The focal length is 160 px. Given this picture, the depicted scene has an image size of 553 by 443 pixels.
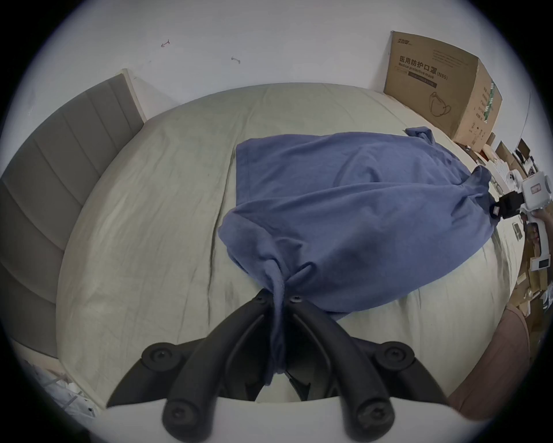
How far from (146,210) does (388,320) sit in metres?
0.361

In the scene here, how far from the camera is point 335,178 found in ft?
0.701

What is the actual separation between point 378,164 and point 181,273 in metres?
0.324

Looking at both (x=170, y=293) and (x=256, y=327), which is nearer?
(x=256, y=327)

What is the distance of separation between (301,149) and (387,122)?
0.359 m

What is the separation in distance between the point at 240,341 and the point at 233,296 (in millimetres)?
95

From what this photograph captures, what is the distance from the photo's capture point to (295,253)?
0.152 meters

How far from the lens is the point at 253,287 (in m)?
0.150

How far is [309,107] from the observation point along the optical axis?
0.396m

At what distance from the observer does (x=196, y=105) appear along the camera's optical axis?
552 mm

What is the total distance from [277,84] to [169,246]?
86.4 centimetres

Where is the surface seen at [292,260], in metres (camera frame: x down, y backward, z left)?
(0.034, -0.147, -0.014)

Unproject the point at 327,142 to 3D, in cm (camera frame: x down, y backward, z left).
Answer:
(-14.2, -26.1, -9.1)

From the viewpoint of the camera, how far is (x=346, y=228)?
157mm

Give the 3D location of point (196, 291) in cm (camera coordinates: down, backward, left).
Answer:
(7.2, -14.8, 8.3)

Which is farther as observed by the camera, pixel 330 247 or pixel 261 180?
pixel 261 180

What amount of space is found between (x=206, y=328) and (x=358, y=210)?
20.0 cm

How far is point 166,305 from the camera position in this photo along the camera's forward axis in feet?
0.453

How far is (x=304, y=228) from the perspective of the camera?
170 millimetres

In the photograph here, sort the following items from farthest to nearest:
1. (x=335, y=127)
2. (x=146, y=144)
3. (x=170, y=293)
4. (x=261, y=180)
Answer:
(x=146, y=144)
(x=335, y=127)
(x=261, y=180)
(x=170, y=293)

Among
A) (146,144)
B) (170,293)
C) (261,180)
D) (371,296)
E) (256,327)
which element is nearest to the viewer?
(256,327)

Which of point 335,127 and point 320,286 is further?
point 335,127

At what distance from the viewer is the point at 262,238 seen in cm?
15.2
